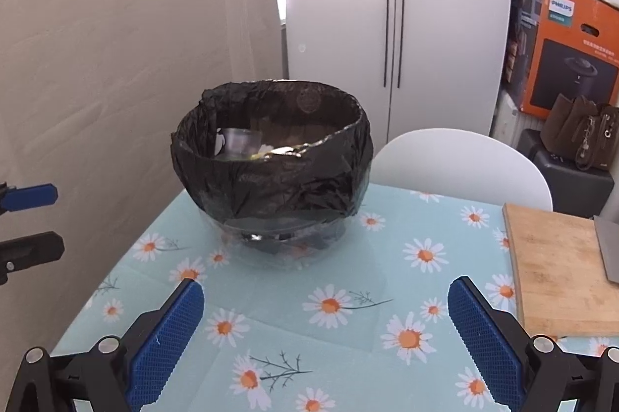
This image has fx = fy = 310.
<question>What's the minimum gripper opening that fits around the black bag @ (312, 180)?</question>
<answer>~23.9cm</answer>
